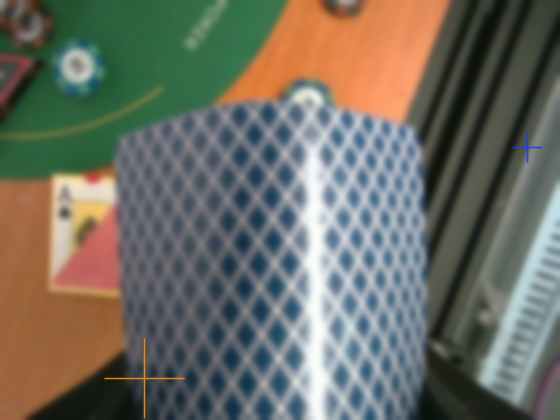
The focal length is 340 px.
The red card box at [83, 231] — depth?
That's 263mm.

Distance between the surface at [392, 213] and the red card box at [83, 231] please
~268mm

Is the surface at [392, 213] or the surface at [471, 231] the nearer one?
That would be the surface at [392, 213].

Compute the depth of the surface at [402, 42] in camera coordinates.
It's roughly 272mm from the lens.

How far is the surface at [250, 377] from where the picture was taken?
It's roughly 44mm from the lens.

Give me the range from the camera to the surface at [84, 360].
It's 286mm away.

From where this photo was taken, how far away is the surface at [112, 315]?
It's about 284mm away.

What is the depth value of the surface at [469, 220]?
Somewhere near 276mm.

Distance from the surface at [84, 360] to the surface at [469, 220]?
Straight line: 341mm.

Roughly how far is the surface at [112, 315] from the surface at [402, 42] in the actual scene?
Around 326mm, point to point.

